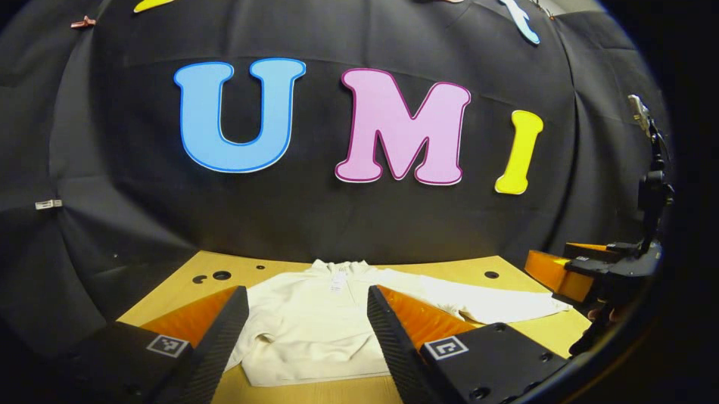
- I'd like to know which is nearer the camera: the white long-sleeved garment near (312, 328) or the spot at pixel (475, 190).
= white long-sleeved garment near (312, 328)
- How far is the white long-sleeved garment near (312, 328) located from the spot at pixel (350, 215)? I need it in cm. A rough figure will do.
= 34
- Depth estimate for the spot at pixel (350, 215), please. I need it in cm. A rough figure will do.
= 66
